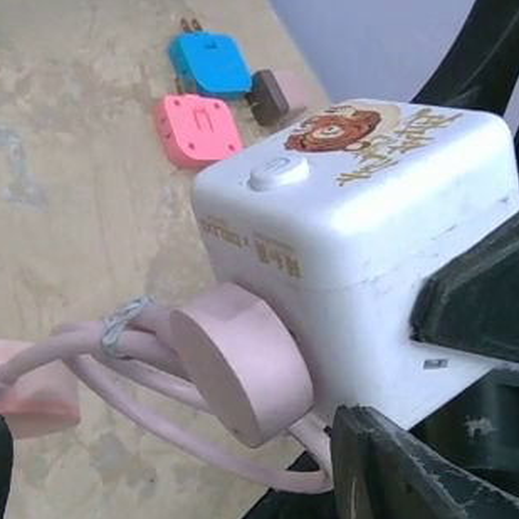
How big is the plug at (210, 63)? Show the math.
Real span: about 7.4 cm
Opposite edges: (169, 43), (251, 84)
Span in the image = sqrt((251 - 169)^2 + (84 - 43)^2) = 92 px
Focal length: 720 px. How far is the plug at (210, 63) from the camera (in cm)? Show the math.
Distance from the camera = focal length * real span / span in the image = 720 * 7.4 / 92 = 57.9 cm
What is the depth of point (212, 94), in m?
0.57
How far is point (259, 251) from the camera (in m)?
0.15
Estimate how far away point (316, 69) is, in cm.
74.0
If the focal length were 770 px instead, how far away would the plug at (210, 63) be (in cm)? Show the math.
Distance from the camera = focal length * real span / span in the image = 770 * 7.4 / 92 = 61.9 cm
